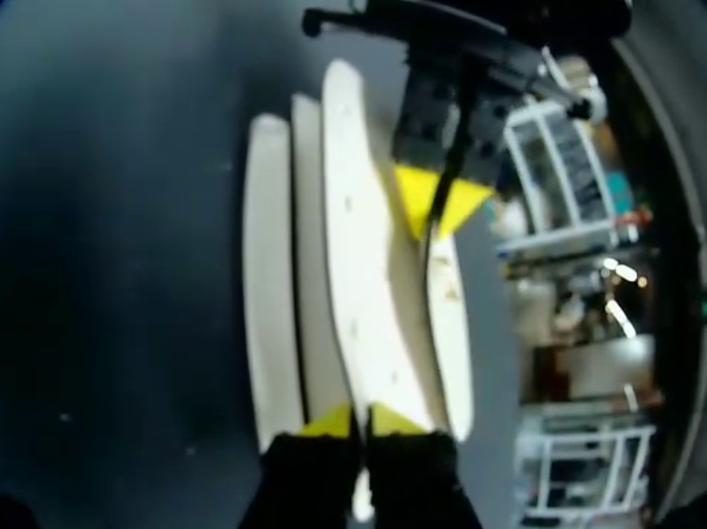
From the viewpoint of this photo, the spot at (x=193, y=123) is 0.120 meters away.
From the viewpoint of this photo, the spot at (x=200, y=374) is 0.100 meters away.
From the viewpoint of this photo, the spot at (x=578, y=458) is 2.040 meters away.
From the viewpoint of this photo, the spot at (x=607, y=230) is 1.804 meters away.
From the viewpoint of this photo, the spot at (x=139, y=218) is 0.095 meters away.
From the viewpoint of this photo, the spot at (x=571, y=156) is 1.960 meters away.
The estimated depth of the spot at (x=285, y=58) from the camera is 0.181 meters.
